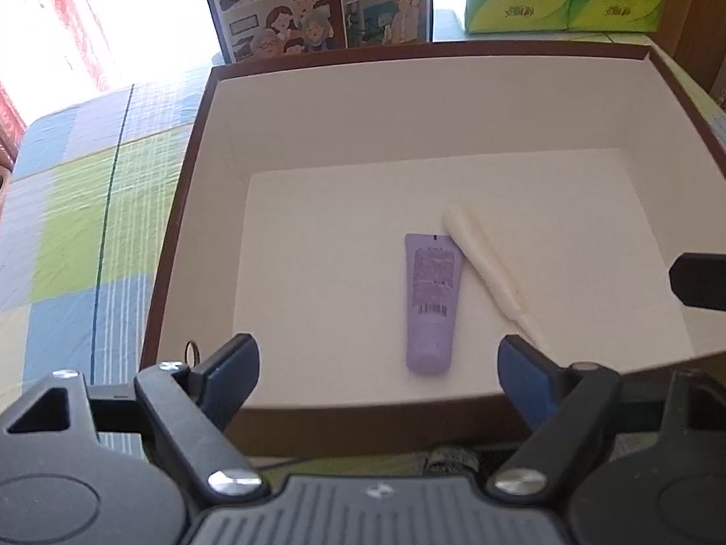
Q: Suppose the right side of the image were blacked out. Would the part of the checked cloth @ (63, 226) be hidden?
A: no
Q: If the image were cropped to keep only x >= width / 2, would the part of the checked cloth @ (63, 226) be cut out?
A: yes
